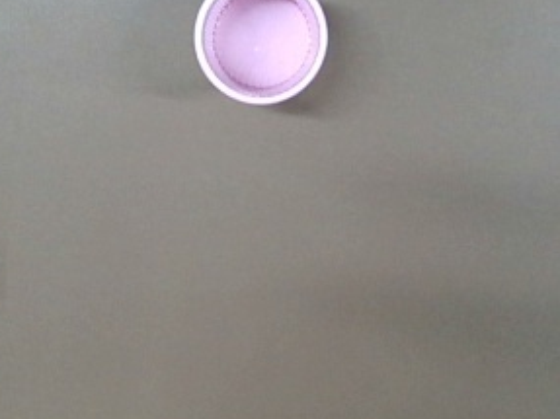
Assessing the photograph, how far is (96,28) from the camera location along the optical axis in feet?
1.97

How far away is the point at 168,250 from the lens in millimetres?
640

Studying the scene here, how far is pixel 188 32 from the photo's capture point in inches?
23.74

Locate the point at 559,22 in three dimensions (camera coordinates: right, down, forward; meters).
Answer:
(0.221, -0.149, 0.606)

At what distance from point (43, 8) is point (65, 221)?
0.17 metres

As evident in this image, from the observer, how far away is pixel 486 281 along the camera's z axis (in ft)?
2.13

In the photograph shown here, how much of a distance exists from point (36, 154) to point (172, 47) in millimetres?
145

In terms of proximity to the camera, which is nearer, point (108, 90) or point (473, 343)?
point (108, 90)

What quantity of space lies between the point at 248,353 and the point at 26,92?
29.0 cm

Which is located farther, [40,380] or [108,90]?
[40,380]

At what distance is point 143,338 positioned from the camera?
656 millimetres

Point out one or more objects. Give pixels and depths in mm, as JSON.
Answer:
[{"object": "pink cup", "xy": [260, 38], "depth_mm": 600}]

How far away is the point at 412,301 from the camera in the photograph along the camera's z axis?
65.3 cm

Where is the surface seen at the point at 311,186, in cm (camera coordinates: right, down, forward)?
(2.5, -1.9, 63.1)

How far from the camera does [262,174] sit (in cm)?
62.8

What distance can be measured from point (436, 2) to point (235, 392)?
370mm

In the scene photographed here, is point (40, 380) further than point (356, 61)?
Yes

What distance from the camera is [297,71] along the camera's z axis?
59.9 centimetres
